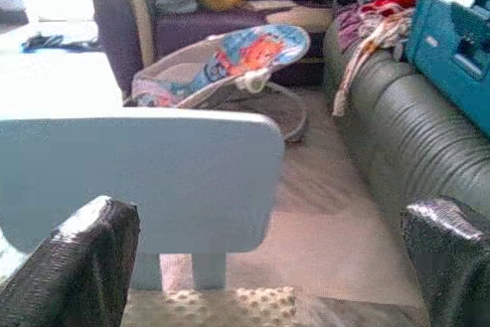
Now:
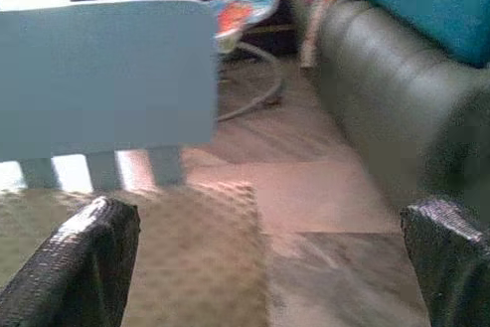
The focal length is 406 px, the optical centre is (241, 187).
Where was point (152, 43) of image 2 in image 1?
[212, 161]
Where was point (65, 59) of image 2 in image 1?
[119, 169]
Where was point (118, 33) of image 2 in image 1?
[179, 149]
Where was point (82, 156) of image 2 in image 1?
hidden
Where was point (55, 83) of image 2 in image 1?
[106, 191]
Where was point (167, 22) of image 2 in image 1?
[231, 143]
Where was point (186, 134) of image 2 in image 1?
[234, 244]
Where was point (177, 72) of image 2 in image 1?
[234, 188]
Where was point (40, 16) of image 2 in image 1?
[99, 128]
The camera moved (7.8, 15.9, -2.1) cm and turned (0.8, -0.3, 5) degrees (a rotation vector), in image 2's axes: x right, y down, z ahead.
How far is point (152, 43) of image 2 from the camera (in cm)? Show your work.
Same point in image 1: (212, 161)
Lens distortion: small
Without the rotation = (212, 161) rotated by (-0.8, 0.3, -5) degrees = (212, 169)
Disparity in y = 169 - 43 = 126 px
Pixels from centre = 169 - 187 = -18 px
Depth = (focal length * move down - pixels from centre * move ahead) / disparity = (406 * 15.9 - (-18) * (-2.1)) / 126 = (6455.4 - 37.8) / 126 = 6417.6 / 126 = 50.9 cm
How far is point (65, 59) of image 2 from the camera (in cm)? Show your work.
Same point in image 1: (119, 169)
Lens distortion: small
Without the rotation = (119, 169) rotated by (-0.8, 0.3, -5) degrees = (120, 185)
Disparity in y = 185 - 59 = 126 px
Pixels from centre = 185 - 187 = -2 px
Depth = (focal length * move down - pixels from centre * move ahead) / disparity = (406 * 15.9 - (-2) * (-2.1)) / 126 = (6455.4 - 4.2) / 126 = 6451.2 / 126 = 51.2 cm
